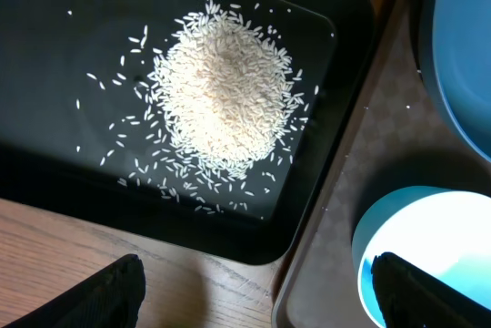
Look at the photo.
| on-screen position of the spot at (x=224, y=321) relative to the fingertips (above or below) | below |
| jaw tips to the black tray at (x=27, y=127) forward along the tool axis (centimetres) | 13 |
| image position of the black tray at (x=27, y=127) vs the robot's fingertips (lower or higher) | higher |
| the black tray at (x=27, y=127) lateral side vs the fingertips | left |
